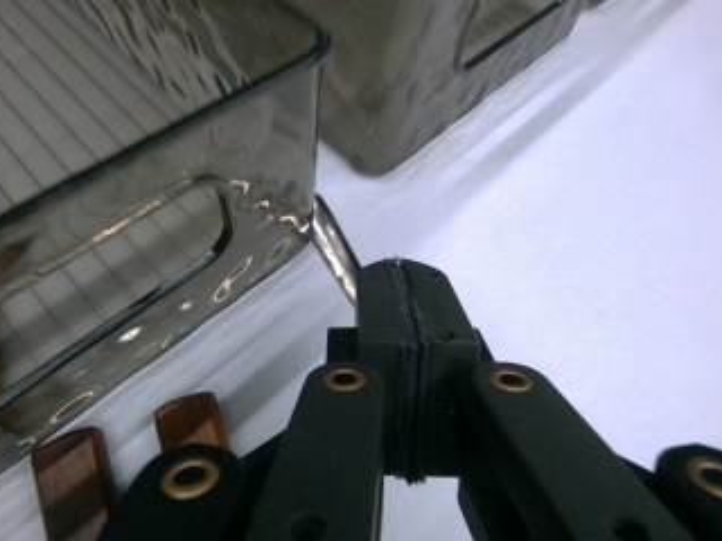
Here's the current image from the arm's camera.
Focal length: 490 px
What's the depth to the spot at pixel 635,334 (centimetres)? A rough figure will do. Approximately 17 cm.
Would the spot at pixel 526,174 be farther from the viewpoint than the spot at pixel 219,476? yes
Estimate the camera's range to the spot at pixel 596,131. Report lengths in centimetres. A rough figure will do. The depth is 22 cm.
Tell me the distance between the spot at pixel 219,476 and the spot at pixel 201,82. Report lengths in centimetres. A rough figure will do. Somewhere around 15 cm.
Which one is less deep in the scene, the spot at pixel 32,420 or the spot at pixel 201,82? The nearer one is the spot at pixel 32,420.
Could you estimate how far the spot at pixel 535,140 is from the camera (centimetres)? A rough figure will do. It's about 21 cm away.
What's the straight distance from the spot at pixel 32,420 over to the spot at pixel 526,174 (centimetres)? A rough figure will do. 18 cm
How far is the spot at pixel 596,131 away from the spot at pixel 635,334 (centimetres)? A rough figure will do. ~10 cm
